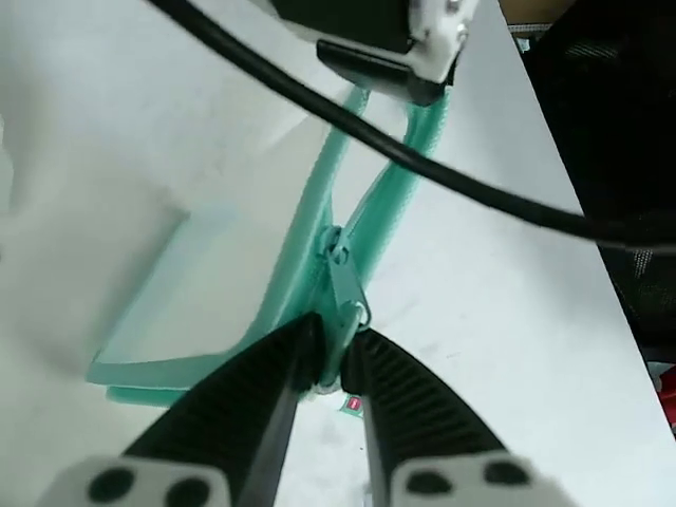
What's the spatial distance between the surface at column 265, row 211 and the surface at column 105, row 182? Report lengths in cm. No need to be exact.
10 cm.
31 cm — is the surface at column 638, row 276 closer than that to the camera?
No.
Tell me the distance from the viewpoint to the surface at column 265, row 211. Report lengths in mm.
326 mm.
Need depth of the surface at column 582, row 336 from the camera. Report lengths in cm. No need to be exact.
43 cm.
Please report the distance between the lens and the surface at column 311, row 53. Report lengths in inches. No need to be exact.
14 in.
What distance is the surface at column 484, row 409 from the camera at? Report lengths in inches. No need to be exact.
15 in.
